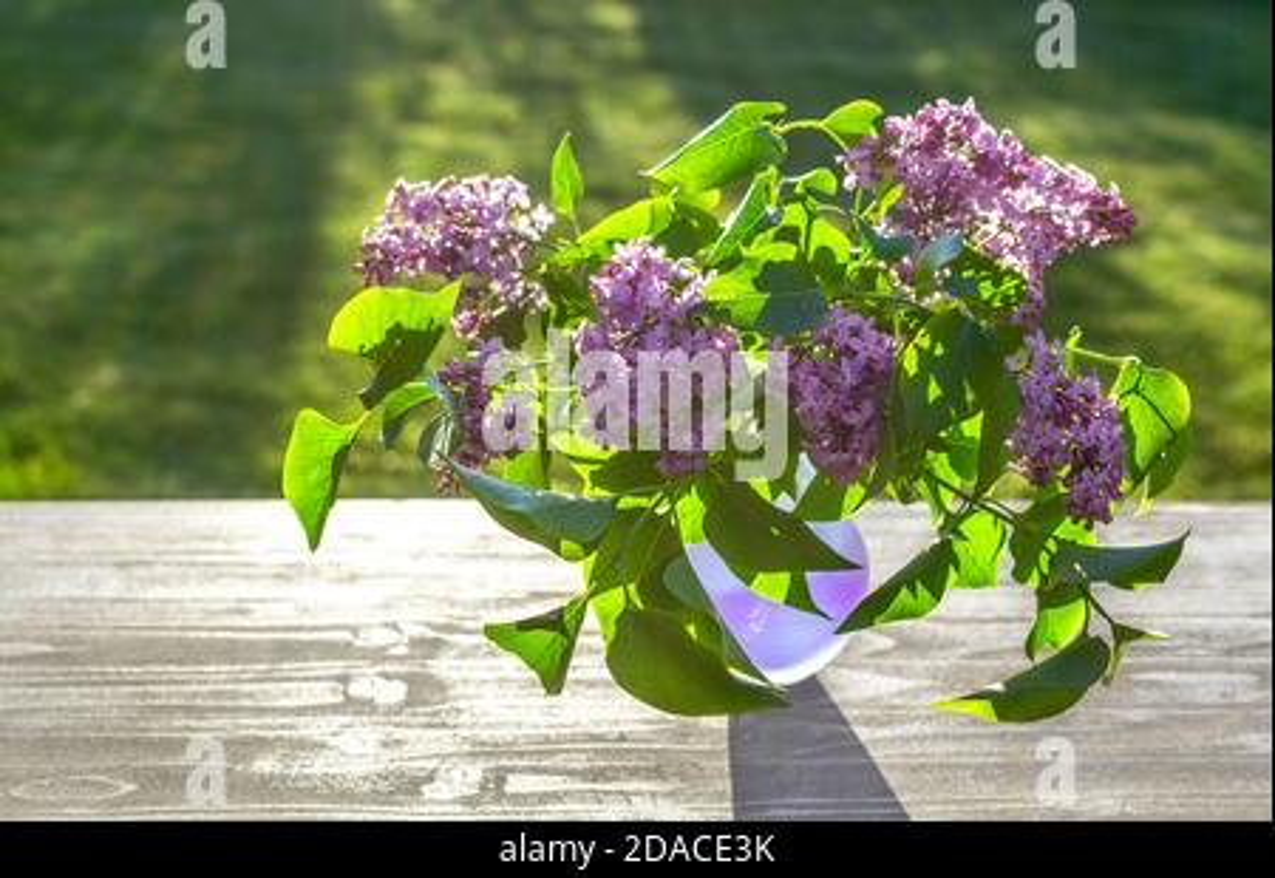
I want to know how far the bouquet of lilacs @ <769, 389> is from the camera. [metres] 1.40 m
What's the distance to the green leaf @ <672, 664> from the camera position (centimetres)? 143 cm
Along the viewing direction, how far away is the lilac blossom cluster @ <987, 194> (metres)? 1.45 m
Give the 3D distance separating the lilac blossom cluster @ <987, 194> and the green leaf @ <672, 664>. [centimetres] 26 cm
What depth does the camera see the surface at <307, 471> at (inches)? 58 in
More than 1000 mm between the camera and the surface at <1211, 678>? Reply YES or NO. YES
